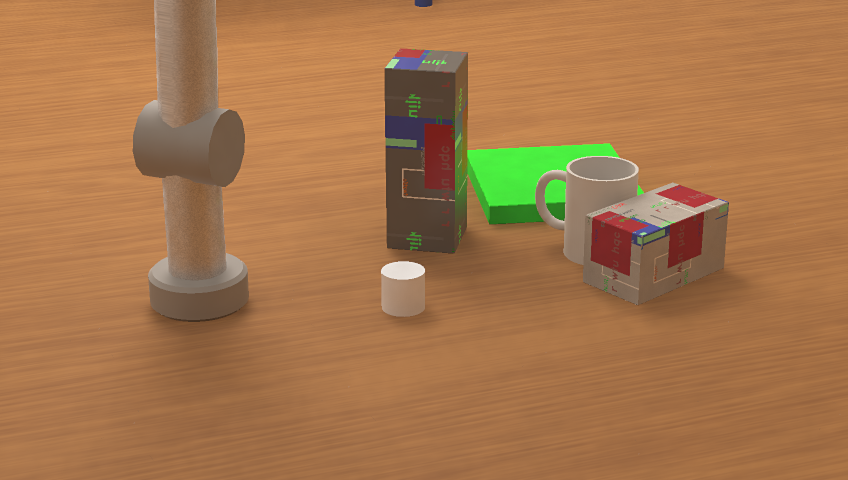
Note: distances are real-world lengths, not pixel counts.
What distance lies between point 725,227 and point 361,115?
0.60 meters

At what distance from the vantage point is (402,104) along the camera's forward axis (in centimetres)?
155.7

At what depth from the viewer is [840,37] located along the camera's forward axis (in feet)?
7.62

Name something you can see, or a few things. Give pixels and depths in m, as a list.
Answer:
- cylinder [403, 289]: 1.466 m

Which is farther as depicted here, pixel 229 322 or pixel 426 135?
pixel 426 135

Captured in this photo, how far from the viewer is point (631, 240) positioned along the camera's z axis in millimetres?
1479

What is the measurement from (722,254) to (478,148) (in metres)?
0.42

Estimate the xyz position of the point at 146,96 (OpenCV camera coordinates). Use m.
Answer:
(-0.363, -0.188, 2.082)

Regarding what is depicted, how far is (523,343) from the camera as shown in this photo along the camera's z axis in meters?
1.43

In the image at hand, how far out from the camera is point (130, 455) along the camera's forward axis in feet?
4.10

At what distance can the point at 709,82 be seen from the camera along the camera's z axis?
2.13 m

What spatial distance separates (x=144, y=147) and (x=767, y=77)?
1.03 metres

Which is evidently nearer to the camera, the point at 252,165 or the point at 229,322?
the point at 229,322

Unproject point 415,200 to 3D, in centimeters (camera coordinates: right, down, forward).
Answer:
(-0.9, -4.0, 159.4)

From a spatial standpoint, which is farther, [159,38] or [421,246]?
[421,246]

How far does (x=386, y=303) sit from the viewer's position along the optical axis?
58.24 inches

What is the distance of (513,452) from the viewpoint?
125.3 cm
